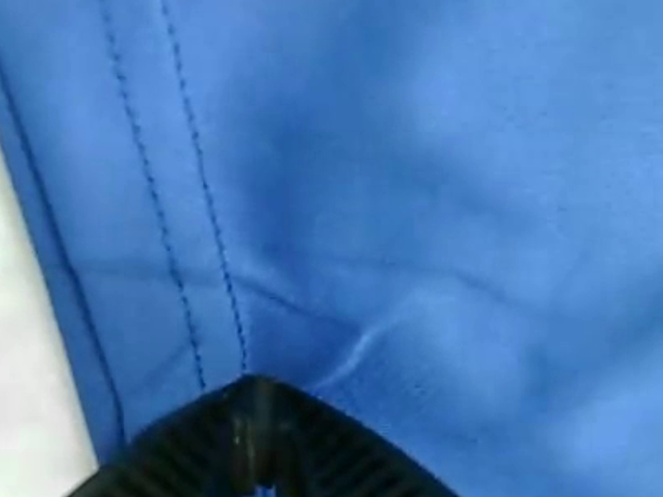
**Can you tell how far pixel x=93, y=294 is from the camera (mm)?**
Around 111 mm

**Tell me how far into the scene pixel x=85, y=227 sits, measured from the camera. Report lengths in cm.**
Around 10.8 cm

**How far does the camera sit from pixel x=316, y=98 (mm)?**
Around 109 mm

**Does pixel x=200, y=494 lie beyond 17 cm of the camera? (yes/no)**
No

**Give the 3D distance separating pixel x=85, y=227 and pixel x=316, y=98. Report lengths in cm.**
Around 3.8 cm

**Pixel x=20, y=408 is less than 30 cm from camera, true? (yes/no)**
Yes

